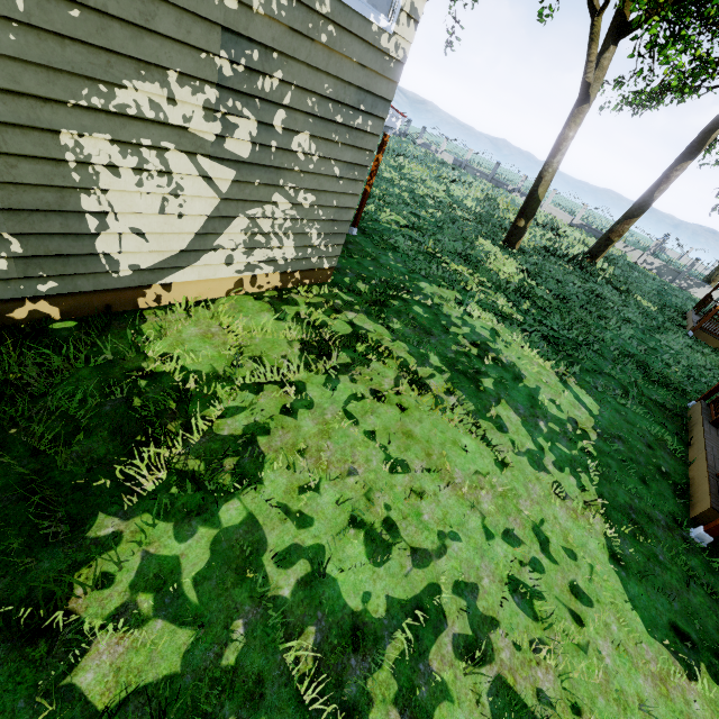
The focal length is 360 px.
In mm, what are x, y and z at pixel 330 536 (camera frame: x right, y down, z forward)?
(-283, 1751, 3557)

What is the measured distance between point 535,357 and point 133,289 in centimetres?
817

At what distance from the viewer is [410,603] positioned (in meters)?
3.34

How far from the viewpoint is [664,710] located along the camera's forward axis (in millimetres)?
3410

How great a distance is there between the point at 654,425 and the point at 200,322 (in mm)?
9551

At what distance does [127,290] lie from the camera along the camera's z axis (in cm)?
479

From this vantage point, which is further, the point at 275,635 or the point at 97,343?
the point at 97,343

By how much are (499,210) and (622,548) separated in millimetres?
23200

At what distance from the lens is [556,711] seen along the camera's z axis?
9.82 ft

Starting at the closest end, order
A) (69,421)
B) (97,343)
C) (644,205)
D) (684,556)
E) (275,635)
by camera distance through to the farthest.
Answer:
(275,635) < (69,421) < (97,343) < (684,556) < (644,205)

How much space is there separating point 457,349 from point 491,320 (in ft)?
7.81

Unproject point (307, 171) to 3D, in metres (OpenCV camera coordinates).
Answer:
(-0.81, -2.92, 5.57)

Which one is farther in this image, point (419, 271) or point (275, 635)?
point (419, 271)

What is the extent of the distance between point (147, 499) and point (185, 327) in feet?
8.55

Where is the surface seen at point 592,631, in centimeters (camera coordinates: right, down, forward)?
(244, 285, 376)

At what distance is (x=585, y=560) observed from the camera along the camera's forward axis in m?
4.41

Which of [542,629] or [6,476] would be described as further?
[542,629]

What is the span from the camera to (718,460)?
694cm

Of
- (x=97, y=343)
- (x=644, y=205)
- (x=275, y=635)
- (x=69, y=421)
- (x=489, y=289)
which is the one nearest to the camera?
(x=275, y=635)

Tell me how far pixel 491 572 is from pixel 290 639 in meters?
2.23

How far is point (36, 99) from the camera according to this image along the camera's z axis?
313cm

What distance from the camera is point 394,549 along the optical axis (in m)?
3.68

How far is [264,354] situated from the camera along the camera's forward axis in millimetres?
5246
